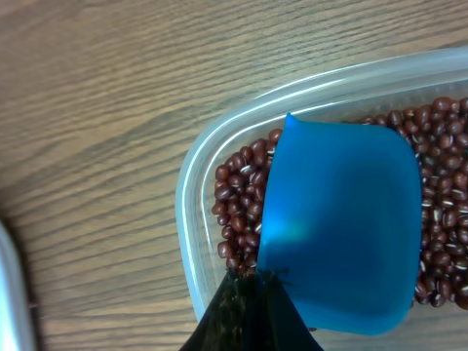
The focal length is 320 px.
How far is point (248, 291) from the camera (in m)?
0.079
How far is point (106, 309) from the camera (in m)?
0.211
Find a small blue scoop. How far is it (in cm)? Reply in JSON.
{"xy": [341, 237], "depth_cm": 10.2}
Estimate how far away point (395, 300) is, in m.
0.103
